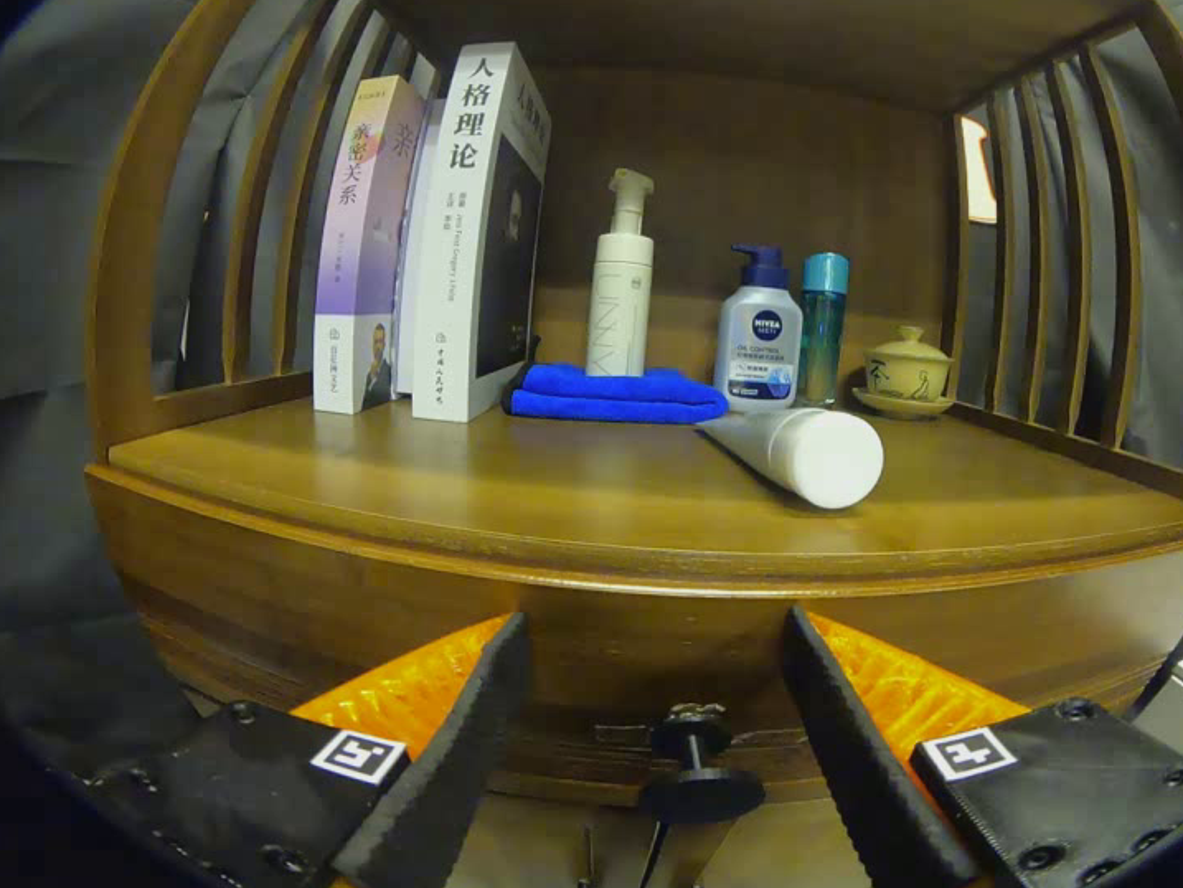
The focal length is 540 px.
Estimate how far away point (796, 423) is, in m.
0.191
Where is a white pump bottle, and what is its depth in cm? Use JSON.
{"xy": [619, 294], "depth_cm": 37.4}
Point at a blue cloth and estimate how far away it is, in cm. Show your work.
Location: (655, 398)
Edge pixels: (516, 389), (723, 398)
Span in the image = sqrt((723 - 516)**2 + (398 - 389)**2) = 207 px
Real span ~ 12.8 cm
Depth = focal length * real span / span in the image = 540 * 12.8 / 207 = 33.4 cm
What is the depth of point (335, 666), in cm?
14.2
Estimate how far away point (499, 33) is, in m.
0.351
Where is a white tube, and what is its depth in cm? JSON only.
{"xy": [817, 451], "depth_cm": 18.3}
